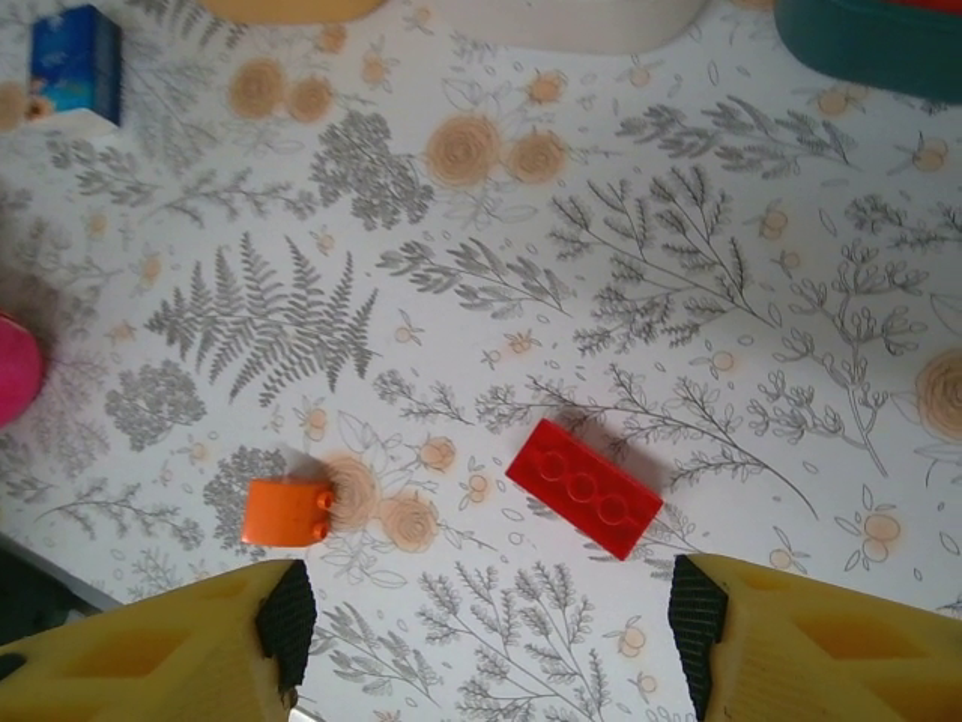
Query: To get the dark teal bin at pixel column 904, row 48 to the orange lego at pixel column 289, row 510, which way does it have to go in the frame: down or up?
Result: down
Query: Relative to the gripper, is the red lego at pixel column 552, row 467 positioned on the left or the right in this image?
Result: right
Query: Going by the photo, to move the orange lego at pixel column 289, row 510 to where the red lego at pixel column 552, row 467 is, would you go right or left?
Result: right
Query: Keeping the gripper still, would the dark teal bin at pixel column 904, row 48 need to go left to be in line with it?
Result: yes
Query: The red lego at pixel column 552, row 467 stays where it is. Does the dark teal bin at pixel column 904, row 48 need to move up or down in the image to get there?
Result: down
